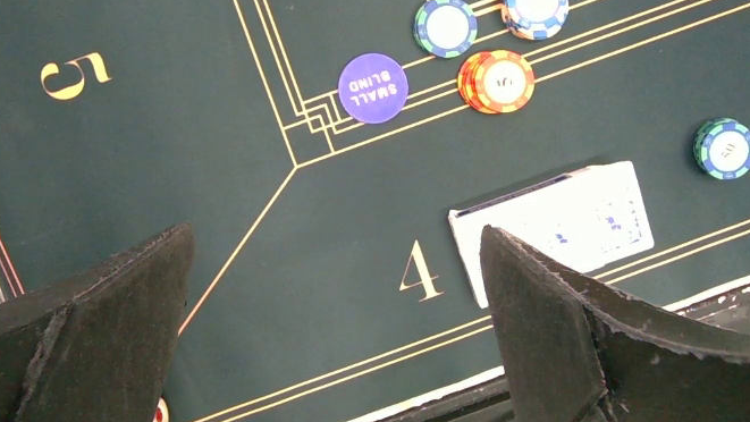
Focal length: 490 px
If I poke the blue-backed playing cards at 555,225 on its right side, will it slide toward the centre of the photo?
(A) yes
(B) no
A
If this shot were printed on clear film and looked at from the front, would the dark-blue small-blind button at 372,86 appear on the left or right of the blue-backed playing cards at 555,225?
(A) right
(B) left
B
